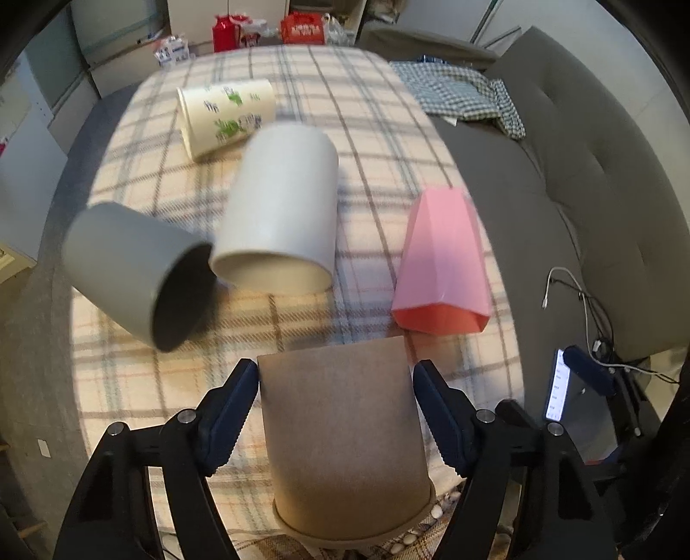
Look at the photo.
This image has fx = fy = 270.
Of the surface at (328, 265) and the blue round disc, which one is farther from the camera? Blue round disc not visible.
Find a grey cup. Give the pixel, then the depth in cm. (133, 267), 10.3 cm
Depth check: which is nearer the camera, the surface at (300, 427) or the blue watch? No blue watch in this image.
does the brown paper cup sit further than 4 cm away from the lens Yes.
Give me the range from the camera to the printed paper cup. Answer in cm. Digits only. 16.0
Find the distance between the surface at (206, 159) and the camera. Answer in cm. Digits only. 20.0
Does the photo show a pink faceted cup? Yes.
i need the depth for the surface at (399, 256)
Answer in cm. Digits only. 20.4
